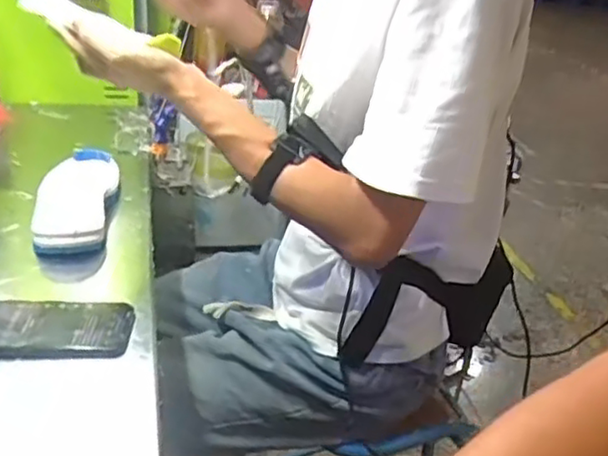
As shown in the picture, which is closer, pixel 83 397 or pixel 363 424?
pixel 83 397

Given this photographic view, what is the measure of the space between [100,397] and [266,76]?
43.5cm

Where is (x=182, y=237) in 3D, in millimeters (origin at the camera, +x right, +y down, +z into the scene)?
(-208, 17, 1162)

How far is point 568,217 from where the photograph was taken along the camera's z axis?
7.702 ft

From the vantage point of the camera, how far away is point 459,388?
5.320 ft

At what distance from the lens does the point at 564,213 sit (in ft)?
7.788

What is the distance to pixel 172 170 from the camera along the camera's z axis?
3.627 ft

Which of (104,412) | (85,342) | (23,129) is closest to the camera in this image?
(104,412)

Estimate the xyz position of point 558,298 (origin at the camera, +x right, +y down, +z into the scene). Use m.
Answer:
(0.773, 0.215, 1.931)

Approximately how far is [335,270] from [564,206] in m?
1.957

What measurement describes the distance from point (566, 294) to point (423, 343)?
1.395 metres

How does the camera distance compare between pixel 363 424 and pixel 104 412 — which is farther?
pixel 363 424

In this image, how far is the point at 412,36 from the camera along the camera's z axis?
542 mm

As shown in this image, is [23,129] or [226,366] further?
[23,129]

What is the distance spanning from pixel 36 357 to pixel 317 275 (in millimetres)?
319

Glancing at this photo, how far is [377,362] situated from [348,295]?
8.4cm

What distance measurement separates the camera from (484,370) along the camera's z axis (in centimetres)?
165.6

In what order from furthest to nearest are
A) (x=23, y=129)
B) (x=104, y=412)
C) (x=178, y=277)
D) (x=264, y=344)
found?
(x=23, y=129) → (x=178, y=277) → (x=264, y=344) → (x=104, y=412)

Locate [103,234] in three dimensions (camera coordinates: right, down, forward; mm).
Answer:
(-222, 7, 761)

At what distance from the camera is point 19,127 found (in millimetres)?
1106

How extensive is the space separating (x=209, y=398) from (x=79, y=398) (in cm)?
23.5

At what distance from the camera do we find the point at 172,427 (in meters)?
0.796

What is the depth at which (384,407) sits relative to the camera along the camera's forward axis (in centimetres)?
78.3
